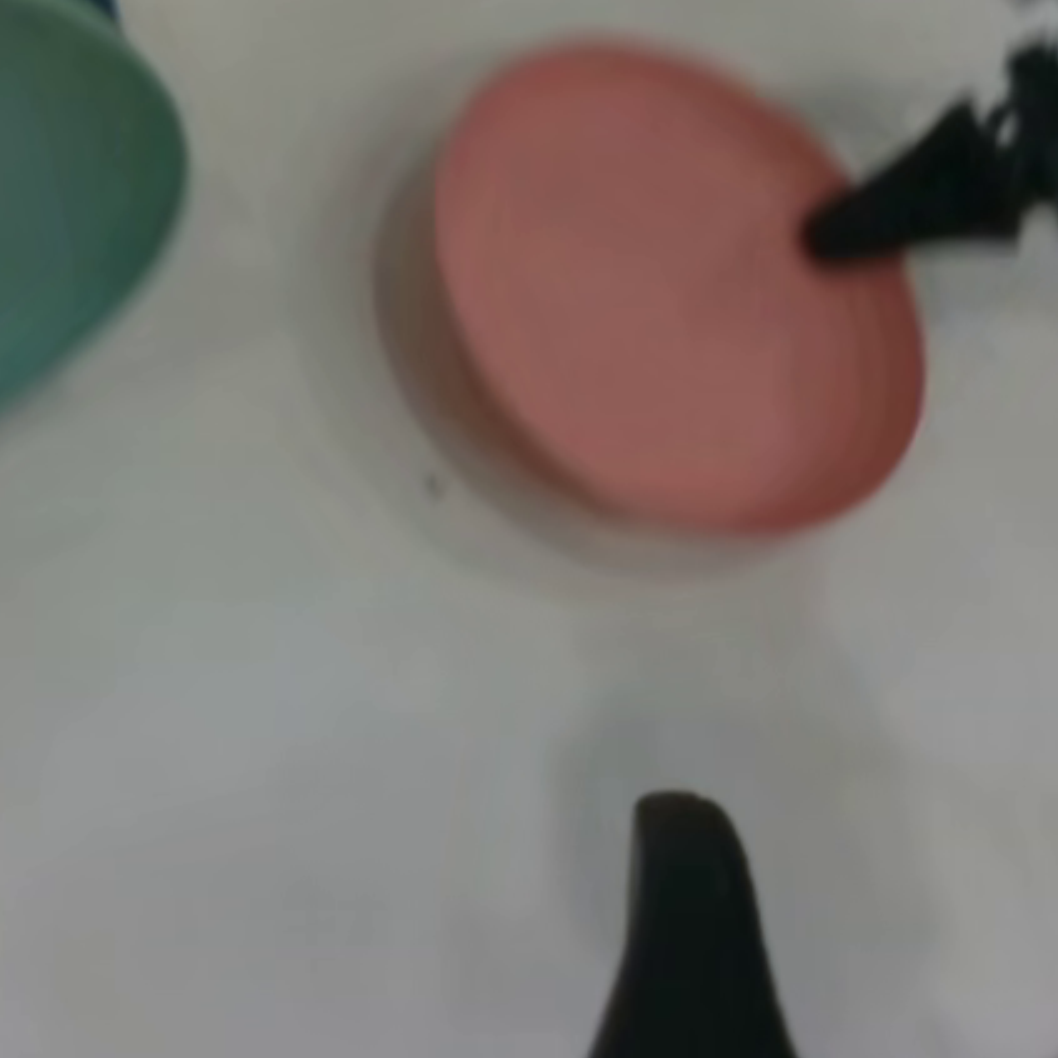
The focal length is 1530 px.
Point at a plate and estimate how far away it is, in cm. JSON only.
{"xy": [661, 288], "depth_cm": 54.6}
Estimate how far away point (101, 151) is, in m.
0.353
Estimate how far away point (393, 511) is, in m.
0.498
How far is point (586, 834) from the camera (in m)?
0.484
